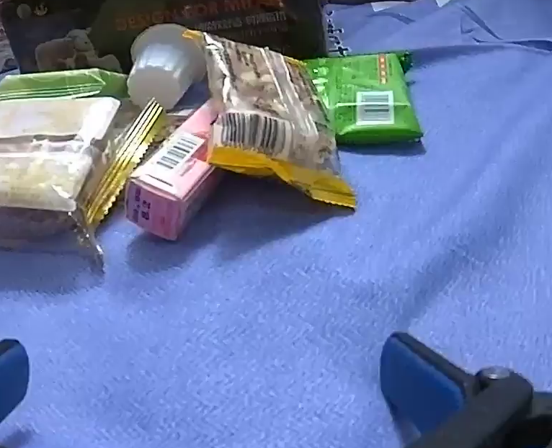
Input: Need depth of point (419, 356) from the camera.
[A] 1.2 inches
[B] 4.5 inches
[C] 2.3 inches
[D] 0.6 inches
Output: [B]
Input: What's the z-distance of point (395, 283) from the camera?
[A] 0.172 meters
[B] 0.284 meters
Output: [A]
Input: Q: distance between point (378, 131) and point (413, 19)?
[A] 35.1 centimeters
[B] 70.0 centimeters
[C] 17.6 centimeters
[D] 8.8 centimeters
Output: [C]
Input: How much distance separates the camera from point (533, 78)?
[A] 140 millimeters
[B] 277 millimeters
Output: [B]
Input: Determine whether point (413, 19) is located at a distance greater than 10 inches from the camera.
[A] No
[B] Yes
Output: [B]
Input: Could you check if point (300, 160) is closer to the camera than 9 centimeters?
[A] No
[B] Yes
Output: [A]
